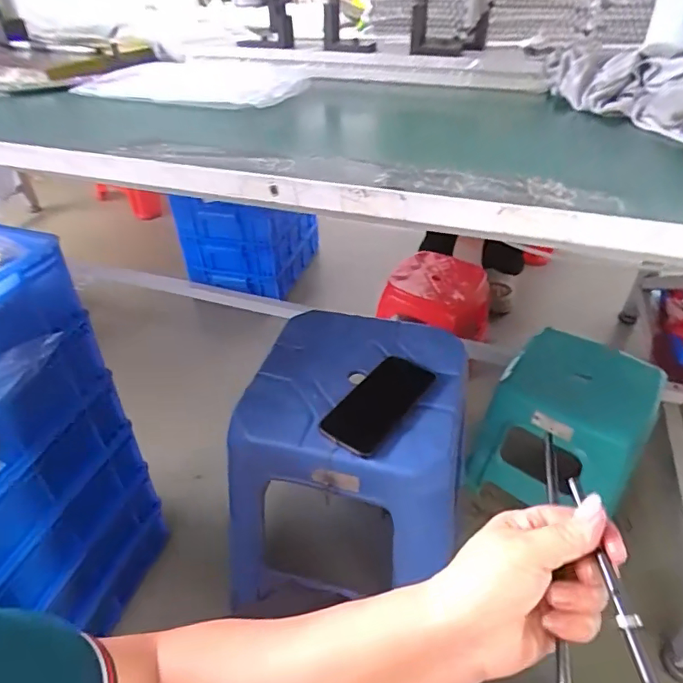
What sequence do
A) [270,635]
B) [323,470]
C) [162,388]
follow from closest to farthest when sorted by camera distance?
[270,635]
[323,470]
[162,388]

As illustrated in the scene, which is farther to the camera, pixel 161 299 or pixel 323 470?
pixel 161 299

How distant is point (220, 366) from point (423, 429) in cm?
106.2

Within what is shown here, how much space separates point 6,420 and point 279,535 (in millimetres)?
540

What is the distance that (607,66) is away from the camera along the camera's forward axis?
0.487 meters

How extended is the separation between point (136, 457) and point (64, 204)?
5.978 feet

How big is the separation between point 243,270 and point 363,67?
0.907 metres

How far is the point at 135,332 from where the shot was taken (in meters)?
1.506

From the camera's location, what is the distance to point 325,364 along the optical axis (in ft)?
2.277

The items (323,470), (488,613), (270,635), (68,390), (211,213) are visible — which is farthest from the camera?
(211,213)

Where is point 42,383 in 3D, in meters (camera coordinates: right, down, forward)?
(-0.355, 0.050, 0.591)

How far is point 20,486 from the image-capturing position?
59.9 cm

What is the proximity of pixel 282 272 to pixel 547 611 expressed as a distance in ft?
3.989

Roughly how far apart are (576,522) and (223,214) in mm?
1235

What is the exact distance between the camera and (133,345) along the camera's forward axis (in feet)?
4.984

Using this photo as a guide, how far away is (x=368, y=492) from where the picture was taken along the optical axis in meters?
0.581

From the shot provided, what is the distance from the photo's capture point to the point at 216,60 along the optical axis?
0.699 meters

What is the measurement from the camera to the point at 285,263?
1.434 m

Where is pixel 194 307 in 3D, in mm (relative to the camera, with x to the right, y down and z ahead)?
(-438, -101, 1485)

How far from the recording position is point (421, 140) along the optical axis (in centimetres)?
63.6

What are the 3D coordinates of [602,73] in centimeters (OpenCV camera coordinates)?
(25.3, -26.0, 48.2)

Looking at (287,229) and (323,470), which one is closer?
(323,470)
